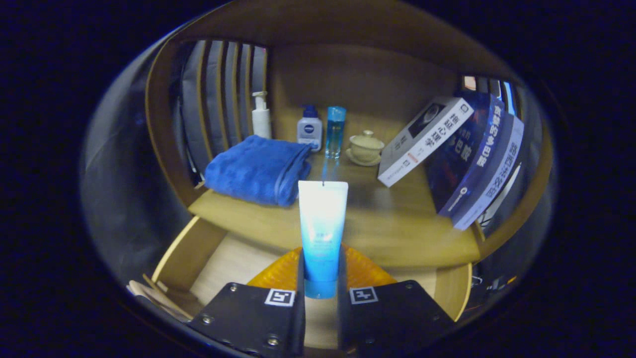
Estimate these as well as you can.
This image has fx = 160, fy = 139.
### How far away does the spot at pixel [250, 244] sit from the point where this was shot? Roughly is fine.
30 centimeters.

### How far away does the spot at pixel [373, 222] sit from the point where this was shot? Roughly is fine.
24 centimeters.

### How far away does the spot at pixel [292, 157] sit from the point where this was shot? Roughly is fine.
27 centimeters.

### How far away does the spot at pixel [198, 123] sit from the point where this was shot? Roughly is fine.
42 centimeters.

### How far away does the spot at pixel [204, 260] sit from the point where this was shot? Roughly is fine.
24 centimeters.

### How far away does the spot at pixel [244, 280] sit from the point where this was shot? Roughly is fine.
23 centimeters.

